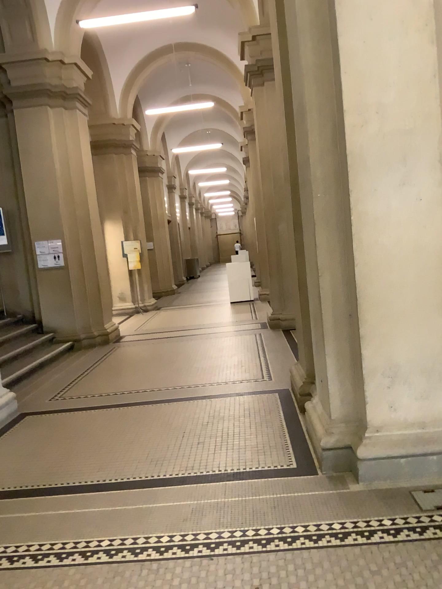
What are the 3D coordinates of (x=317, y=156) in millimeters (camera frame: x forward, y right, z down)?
(2969, 579, -824)

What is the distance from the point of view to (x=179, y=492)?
2.96 m

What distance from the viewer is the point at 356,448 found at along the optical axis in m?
2.90

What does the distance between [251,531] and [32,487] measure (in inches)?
61.7

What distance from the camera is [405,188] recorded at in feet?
9.08

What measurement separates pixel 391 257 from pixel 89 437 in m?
2.79

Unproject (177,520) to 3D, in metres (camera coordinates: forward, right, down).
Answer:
(2.66, -0.24, 1.23)

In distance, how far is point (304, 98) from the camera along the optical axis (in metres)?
2.96

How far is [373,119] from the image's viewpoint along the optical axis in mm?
2738

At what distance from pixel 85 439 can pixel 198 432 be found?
940 millimetres

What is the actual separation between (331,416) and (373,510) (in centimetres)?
64

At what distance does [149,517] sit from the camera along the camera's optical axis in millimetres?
2709

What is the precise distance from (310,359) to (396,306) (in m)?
1.22

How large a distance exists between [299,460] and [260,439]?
462mm

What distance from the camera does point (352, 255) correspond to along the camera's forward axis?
2902 mm

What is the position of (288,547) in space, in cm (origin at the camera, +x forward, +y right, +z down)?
(233, 31, 121)

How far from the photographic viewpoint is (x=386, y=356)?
2867 mm

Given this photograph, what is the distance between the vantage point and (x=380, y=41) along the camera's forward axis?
270 cm
